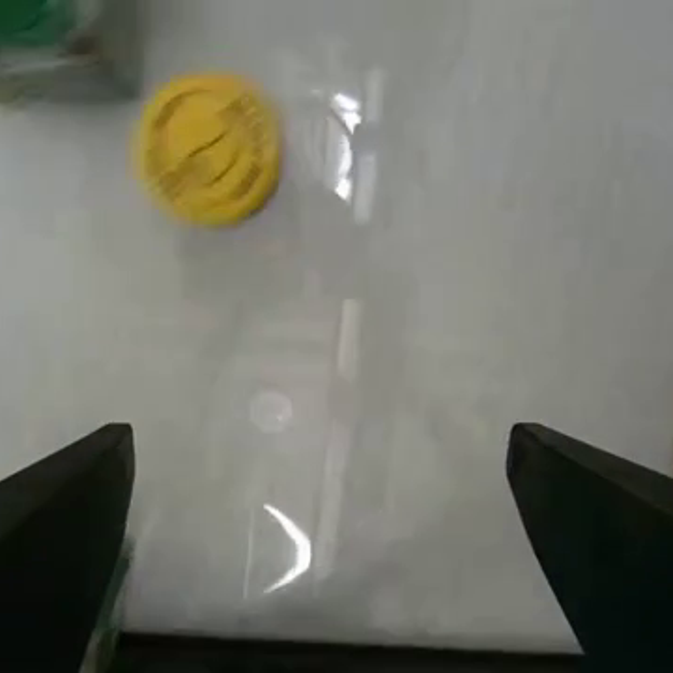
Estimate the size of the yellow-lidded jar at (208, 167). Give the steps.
True size: about 4.5 cm
Endpoints: (208, 73), (208, 225)
Size in pixels = 225 - 73 = 152 px
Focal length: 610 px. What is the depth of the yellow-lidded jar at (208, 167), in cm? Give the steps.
Distance = focal length * true size / size in pixels = 610 * 4.5 / 152 = 18.1 cm
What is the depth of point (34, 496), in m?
0.076
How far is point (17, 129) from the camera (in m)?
0.289
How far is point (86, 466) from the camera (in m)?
0.086
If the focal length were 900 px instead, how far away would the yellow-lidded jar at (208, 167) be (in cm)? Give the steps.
Distance = focal length * true size / size in pixels = 900 * 4.5 / 152 = 26.6 cm
